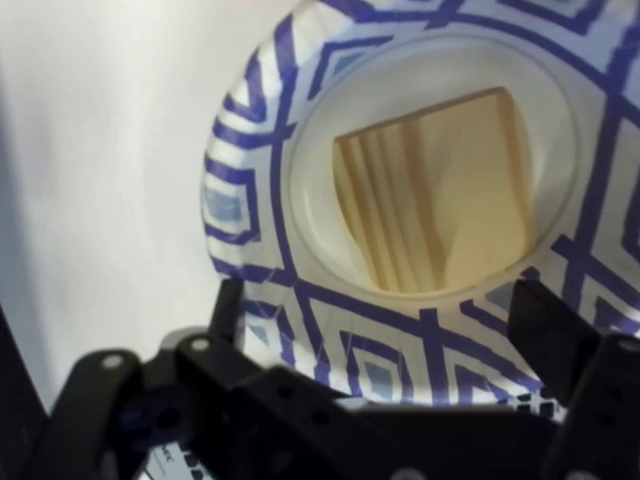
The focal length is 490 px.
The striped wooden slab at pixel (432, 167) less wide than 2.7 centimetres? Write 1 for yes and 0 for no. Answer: 0
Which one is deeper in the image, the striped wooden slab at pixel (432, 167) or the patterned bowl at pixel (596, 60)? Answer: the striped wooden slab
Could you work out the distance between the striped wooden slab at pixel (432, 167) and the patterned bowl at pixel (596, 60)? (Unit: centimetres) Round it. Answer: 5 centimetres
